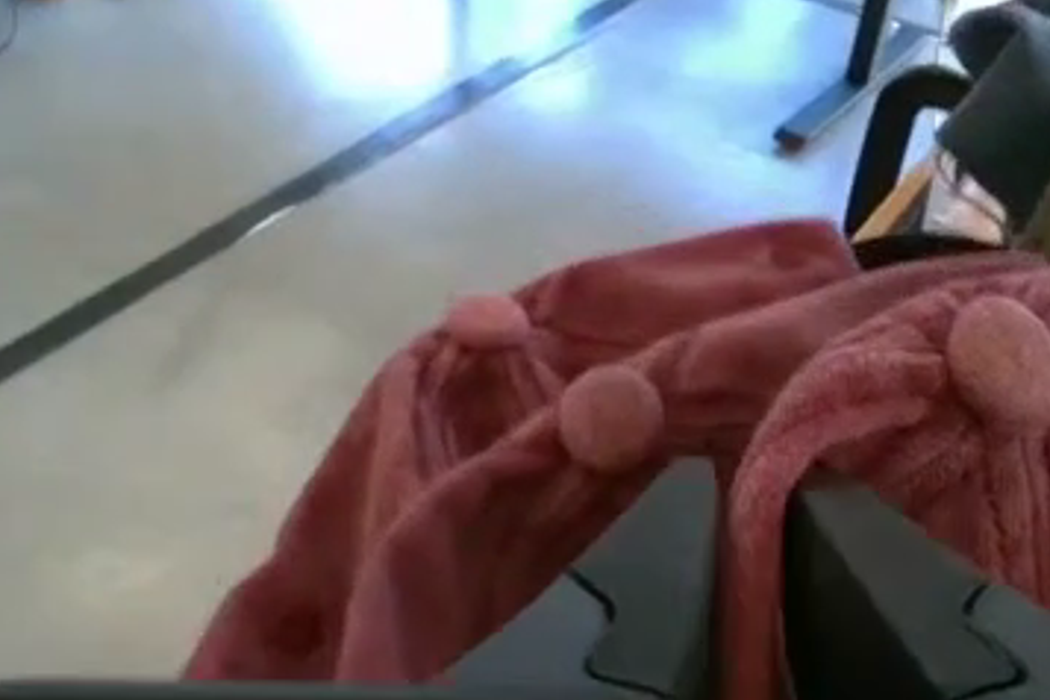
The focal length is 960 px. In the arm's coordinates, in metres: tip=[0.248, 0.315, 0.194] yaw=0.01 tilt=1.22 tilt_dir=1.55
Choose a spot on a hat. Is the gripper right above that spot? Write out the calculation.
Hat: pixel (489, 363)
Where the gripper would land: (740, 490)
Gap right in the picture ≈ -0.037 m
Gap up in the picture ≈ 0.056 m
Picture right, in the arm's axes = (cos(yaw), sin(yaw)) = (cos(0.01), sin(0.01)) = (1.000, 0.010)
Picture up, in the arm's axes = (-sin(yaw), cos(yaw)) = (-0.010, 1.000)
Move = gap right · picture right + gap up · picture up = -0.037 · (1.000, 0.010) + 0.056 · (-0.010, 1.000) = (-0.038, 0.056) m
Target = tip + move = (0.248, 0.315) + (-0.038, 0.056) = (0.210, 0.371) m
Length of the move = √((-0.038)² + 0.056²) = 0.068 m
Lined up (within 0.02 m)? 0.068 ≥ 0.02, so no
